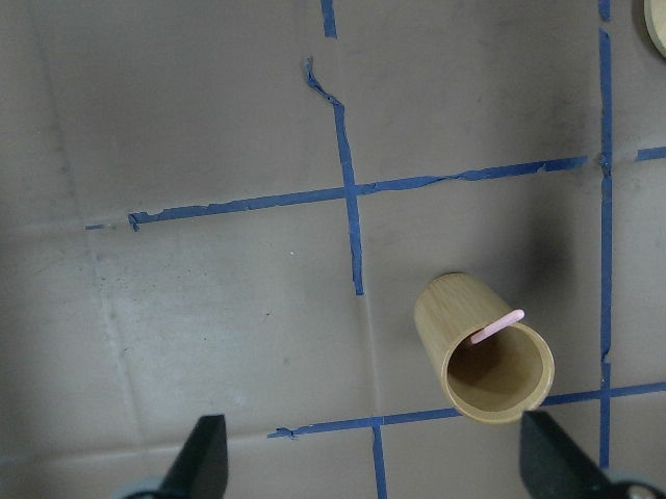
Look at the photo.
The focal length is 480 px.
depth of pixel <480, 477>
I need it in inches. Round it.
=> 20
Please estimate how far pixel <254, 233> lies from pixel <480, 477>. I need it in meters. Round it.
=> 0.35
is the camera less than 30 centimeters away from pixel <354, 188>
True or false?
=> False.
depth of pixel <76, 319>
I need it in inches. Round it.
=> 18
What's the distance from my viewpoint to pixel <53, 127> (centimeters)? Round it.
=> 43
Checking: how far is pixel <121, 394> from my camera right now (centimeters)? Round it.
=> 49
